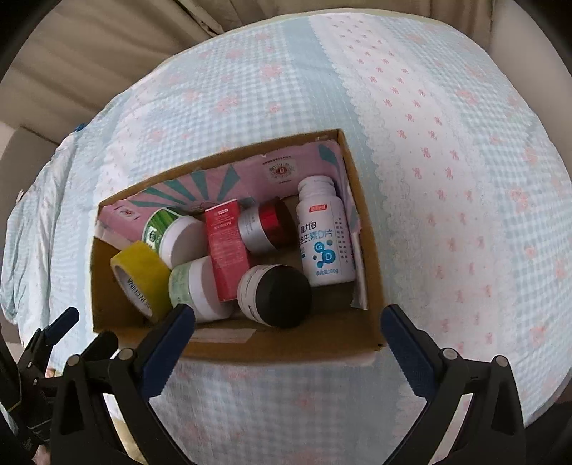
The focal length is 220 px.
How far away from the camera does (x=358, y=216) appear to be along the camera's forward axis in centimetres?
14.6

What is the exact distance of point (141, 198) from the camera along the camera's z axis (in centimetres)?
21.9

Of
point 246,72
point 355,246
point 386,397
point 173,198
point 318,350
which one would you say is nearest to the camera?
point 318,350

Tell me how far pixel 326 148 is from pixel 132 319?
324 millimetres

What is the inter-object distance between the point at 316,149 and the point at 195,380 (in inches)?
12.20

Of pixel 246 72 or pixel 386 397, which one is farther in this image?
pixel 246 72

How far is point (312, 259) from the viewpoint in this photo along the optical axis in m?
0.19

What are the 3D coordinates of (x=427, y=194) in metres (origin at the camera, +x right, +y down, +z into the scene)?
(0.169, -0.060, 0.218)

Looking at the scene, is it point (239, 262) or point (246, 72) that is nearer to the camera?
point (239, 262)

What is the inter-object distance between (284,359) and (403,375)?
0.15 metres

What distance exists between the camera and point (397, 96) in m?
0.25

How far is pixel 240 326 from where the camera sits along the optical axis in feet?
0.67

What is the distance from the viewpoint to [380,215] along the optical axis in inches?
9.00

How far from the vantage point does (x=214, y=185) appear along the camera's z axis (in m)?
0.21

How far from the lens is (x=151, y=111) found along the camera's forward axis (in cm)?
38.7

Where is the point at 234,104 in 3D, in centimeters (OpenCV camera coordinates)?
(-8.8, -23.9, 31.3)

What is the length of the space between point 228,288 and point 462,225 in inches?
10.88

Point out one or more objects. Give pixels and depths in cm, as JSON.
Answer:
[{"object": "box", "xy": [286, 349], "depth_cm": 14.2}]
